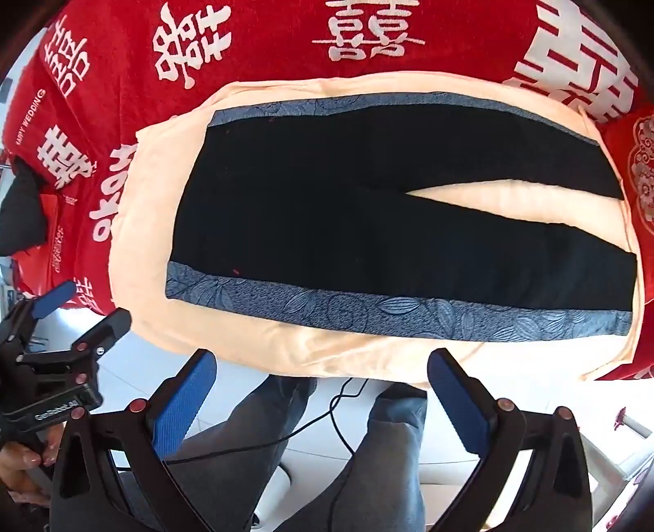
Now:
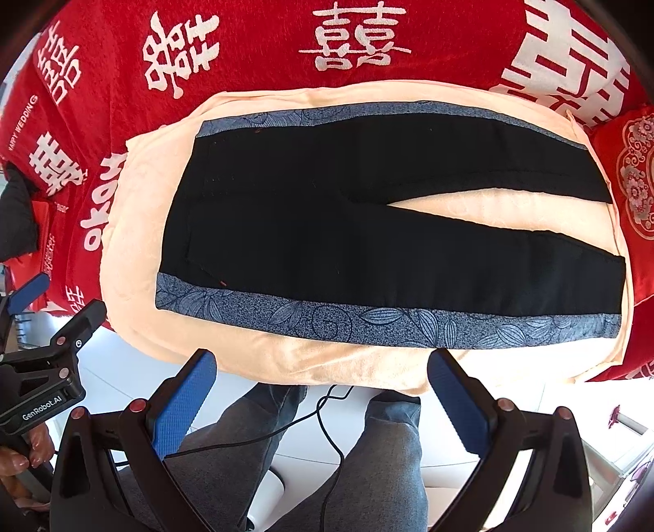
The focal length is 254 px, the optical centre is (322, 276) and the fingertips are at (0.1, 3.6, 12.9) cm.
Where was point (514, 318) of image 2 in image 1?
[530, 311]
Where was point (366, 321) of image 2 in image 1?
[382, 311]
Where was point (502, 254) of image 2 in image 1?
[519, 246]
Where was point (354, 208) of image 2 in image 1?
[371, 196]
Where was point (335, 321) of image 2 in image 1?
[351, 310]
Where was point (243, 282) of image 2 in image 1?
[257, 272]
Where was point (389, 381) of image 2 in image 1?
[403, 373]
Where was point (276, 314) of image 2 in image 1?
[291, 303]
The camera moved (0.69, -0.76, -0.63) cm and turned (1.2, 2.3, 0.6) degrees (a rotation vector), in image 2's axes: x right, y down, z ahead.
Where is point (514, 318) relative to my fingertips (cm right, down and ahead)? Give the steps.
In image 1: (530, 311)
Lens distortion: too large to triangulate
Depth ≈ 24.7 cm
Right of the camera ≈ 24.2 cm
Down from the camera ≈ 5.2 cm
Offset = (right, down, depth) - fingertips = (24.2, 5.2, 24.7) - (0.1, 3.6, 12.9) = (24.1, 1.6, 11.8) cm
Would closing now pinch that exact spot? no
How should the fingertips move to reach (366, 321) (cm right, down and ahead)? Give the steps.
In image 1: (382, 311)
Lens distortion: small
Without the rotation = (382, 311) rotated by (-1.2, -2.3, -0.6) degrees = (372, 316)
Parallax in x = 372 - 366 = 6 px, too small to triangulate
Depth ≈ 28.9 cm
Right of the camera = (x - centre x) · depth / focal length = (366 - 322) · 28.9 / 254 = 5.0 cm
Down from the camera = (y - centre y) · depth / focal length = (321 - 276) · 28.9 / 254 = 5.1 cm
Offset = (right, down, depth) - fingertips = (5.0, 5.1, 28.9) - (0.1, 3.6, 12.9) = (4.9, 1.5, 16.0) cm
Would closing now pinch that exact spot? no
